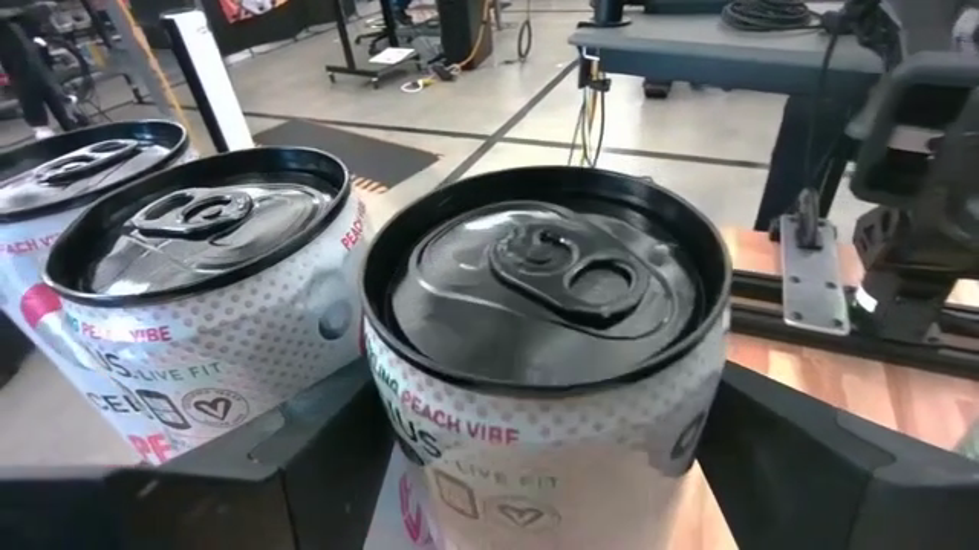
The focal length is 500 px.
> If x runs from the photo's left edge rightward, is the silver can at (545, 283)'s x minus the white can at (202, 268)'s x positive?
Yes
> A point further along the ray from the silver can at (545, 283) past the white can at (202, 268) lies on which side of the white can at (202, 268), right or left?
Left
